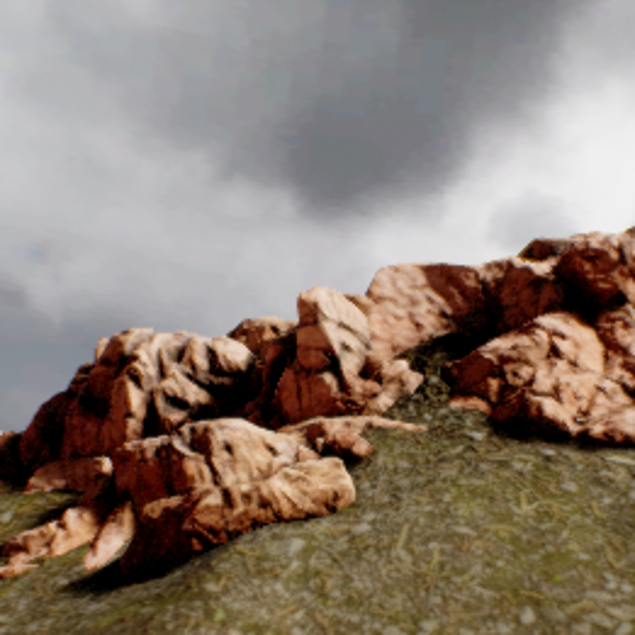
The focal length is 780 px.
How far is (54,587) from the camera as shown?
120ft

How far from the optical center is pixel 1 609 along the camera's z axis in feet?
115

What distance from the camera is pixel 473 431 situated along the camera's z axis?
42.8m

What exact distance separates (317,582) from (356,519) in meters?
5.62

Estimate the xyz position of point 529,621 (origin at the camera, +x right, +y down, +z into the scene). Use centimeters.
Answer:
(772, 1113, 2682)

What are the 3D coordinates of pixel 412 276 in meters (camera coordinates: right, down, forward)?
(7.21, -2.75, 59.27)

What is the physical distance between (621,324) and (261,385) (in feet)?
84.6

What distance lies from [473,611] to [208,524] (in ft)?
40.7

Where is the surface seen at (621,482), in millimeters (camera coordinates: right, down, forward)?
(14917, 8207, 36794)

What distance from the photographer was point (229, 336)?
67.0 m

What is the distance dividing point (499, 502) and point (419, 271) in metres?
26.9

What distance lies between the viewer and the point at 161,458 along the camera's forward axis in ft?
145

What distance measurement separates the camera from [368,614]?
27.6m

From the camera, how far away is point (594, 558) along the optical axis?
30546 mm

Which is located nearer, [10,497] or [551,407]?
[551,407]

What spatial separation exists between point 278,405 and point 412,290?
13915mm

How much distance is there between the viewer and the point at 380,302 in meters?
57.4

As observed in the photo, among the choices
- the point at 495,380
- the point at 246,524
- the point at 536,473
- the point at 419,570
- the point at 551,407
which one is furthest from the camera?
the point at 495,380

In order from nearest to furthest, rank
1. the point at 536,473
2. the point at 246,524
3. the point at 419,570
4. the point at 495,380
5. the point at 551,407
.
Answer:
the point at 419,570 < the point at 246,524 < the point at 536,473 < the point at 551,407 < the point at 495,380

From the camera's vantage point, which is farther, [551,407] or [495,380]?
[495,380]

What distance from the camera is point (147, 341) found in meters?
59.1

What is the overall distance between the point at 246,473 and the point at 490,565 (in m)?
17.1

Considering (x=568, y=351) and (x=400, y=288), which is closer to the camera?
(x=568, y=351)
